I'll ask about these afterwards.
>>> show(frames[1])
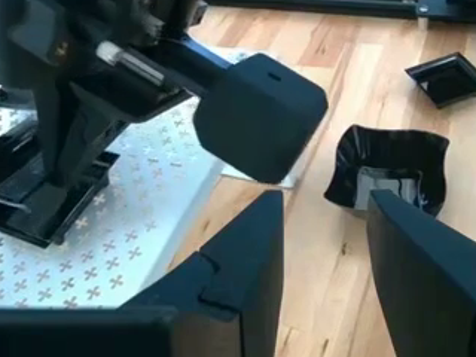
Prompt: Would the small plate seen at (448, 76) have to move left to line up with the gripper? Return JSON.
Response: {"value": true}

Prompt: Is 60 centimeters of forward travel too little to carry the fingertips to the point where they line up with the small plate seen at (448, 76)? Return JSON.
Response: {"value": false}

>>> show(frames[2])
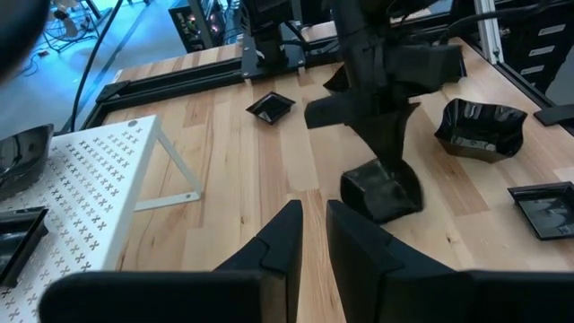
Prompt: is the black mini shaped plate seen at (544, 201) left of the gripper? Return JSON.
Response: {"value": false}

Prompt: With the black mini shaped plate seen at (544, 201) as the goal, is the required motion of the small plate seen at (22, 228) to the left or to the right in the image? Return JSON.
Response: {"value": "right"}

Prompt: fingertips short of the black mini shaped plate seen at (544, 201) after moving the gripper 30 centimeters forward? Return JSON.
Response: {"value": false}

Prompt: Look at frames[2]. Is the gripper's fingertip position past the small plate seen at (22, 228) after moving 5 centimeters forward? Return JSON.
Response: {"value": false}

